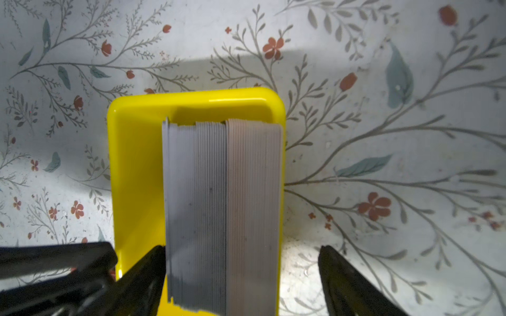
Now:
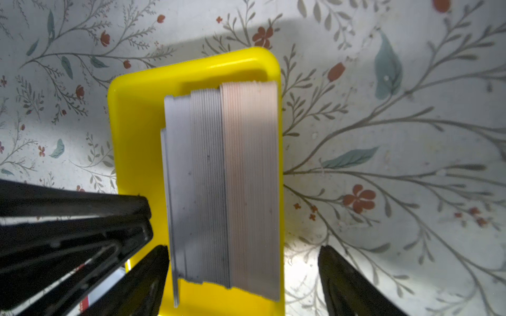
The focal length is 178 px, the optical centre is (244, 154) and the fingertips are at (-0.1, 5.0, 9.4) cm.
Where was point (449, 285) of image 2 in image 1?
[467, 289]
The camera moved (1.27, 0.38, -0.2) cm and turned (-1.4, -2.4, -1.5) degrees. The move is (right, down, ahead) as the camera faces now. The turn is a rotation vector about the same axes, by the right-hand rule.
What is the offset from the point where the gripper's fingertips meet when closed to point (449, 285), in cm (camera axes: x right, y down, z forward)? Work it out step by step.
Same point in image 1: (467, 289)
Lens distortion: small
Corrected for the turn = (467, 289) rotated by (1.4, 2.4, 1.5) degrees = (479, 295)
Disparity in x = 479 − 449 = 30 px
Pixels from centre = 479 − 244 = 235 px
Depth = (focal length × move right − pixels from centre × move ahead) / disparity = (178 × 1.27 − 235 × (-0.2)) / 30 = (226.06 − (-47)) / 30 = 273.06 / 30 = 9.1 cm
Right of the camera ≈ 10.6 cm
Down from the camera ≈ 6.3 cm
From the fingertips = (right, down, depth) − fingertips = (10.6, 6.3, 9.1) − (-0.1, 5.0, 9.4) = (10.7, 1.3, -0.3) cm
Would the fingertips close on that exact spot? no
